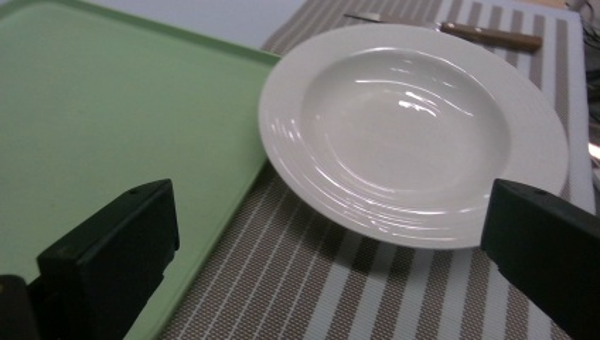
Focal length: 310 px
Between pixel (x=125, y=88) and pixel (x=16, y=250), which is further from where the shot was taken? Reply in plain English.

Between pixel (x=16, y=250) and pixel (x=125, y=88), the greater distance from the camera belongs to pixel (x=125, y=88).

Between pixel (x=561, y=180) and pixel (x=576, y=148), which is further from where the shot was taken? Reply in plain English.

Between pixel (x=576, y=148) and pixel (x=561, y=180), the greater distance from the camera belongs to pixel (x=576, y=148).

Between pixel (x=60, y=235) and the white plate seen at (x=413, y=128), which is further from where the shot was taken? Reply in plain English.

Between the white plate seen at (x=413, y=128) and pixel (x=60, y=235), the greater distance from the camera belongs to the white plate seen at (x=413, y=128).

